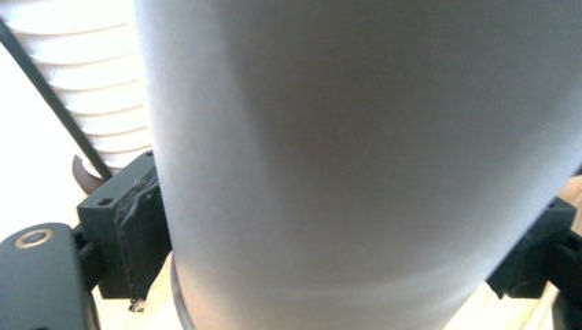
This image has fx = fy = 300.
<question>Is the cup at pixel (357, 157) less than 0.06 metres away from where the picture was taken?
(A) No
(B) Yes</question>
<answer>B</answer>
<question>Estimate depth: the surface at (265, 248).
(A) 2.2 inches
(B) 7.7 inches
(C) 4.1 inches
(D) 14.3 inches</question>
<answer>A</answer>
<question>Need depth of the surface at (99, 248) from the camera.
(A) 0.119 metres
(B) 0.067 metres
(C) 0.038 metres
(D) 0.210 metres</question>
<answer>B</answer>
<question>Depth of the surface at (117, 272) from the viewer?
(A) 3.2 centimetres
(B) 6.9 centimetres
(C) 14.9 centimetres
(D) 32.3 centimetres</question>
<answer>B</answer>
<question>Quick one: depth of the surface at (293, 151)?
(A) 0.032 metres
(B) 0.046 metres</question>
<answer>B</answer>
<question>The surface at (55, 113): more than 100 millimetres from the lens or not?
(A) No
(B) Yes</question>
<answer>B</answer>
